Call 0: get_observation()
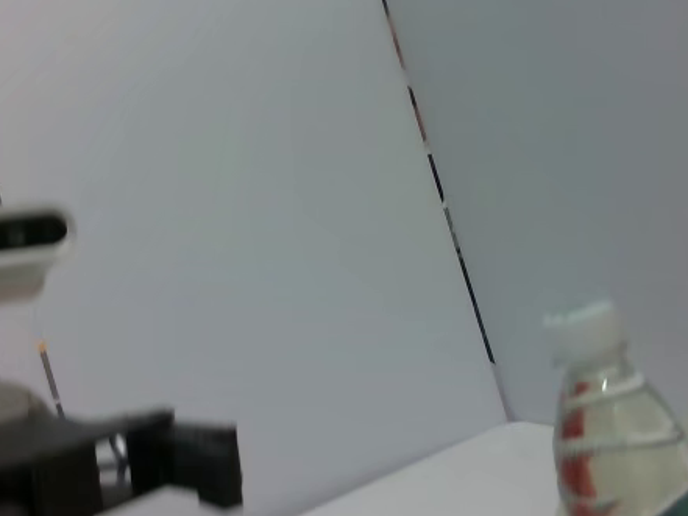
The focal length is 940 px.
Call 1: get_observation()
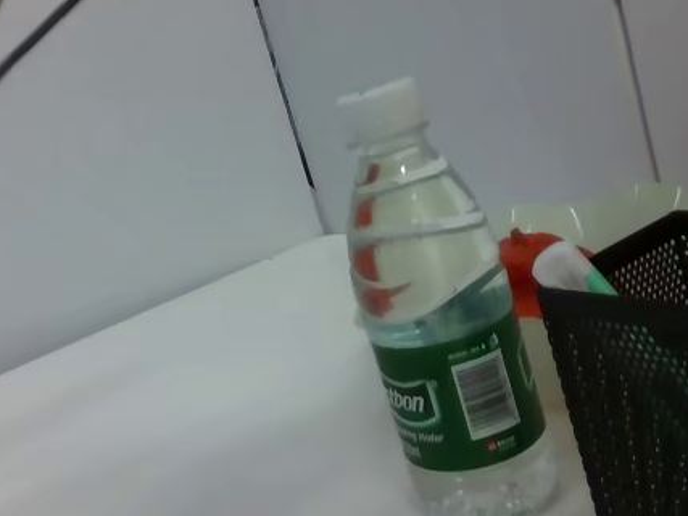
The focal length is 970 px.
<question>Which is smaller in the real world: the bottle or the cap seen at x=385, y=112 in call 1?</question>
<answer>The cap.</answer>
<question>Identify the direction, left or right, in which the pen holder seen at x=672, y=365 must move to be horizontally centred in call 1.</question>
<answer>Left.</answer>
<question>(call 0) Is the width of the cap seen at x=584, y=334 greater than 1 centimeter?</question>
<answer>Yes.</answer>
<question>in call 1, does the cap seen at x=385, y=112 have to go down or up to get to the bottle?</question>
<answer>Down.</answer>
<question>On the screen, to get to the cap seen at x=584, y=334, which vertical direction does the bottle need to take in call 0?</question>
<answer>Up.</answer>
